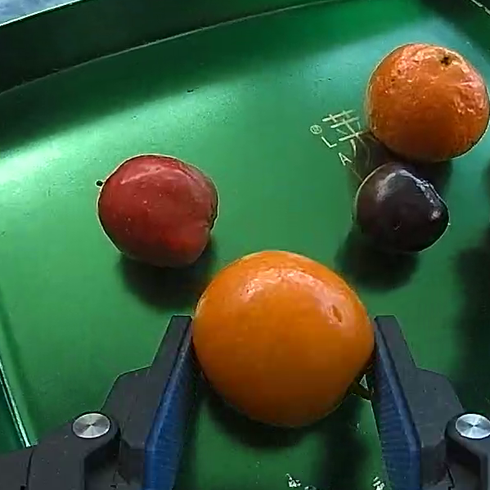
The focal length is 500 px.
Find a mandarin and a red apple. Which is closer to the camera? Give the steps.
Mandarin: pixel (282, 334), depth ≈ 9.7 cm
Red apple: pixel (155, 204), depth ≈ 12.9 cm
Compare the depths: 9.7 < 12.9
Answer: mandarin
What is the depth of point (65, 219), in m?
0.155
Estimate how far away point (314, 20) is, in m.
0.234
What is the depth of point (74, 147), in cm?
17.2
